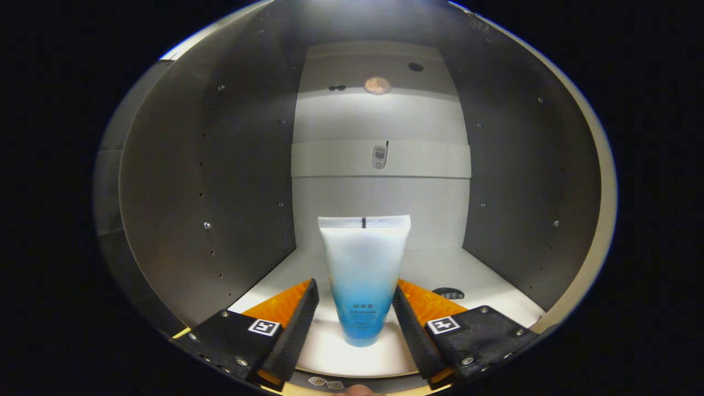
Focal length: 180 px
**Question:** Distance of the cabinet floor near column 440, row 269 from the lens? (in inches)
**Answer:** 9.6 in

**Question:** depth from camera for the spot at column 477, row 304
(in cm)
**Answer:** 14.0 cm

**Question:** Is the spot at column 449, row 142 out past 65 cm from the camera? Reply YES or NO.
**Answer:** NO

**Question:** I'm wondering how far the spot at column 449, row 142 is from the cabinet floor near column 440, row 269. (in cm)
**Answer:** 25.5 cm

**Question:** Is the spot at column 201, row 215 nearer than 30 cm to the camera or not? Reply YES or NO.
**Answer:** YES

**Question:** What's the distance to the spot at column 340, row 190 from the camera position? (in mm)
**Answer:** 305 mm

